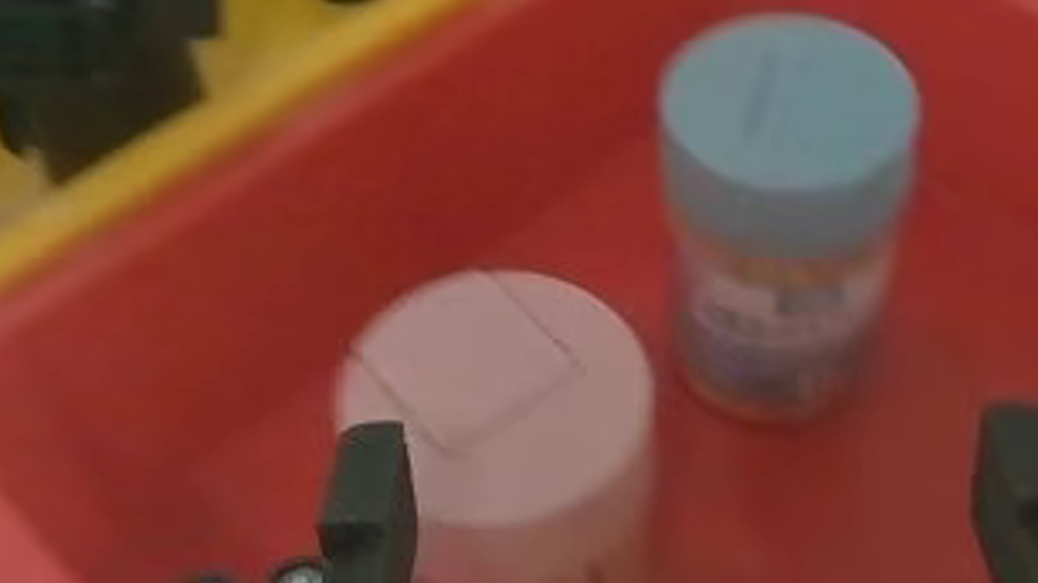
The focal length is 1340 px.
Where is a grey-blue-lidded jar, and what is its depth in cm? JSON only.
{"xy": [788, 110], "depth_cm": 24.8}
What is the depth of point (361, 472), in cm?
16.0
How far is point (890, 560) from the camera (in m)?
0.280
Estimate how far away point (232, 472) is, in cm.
29.2
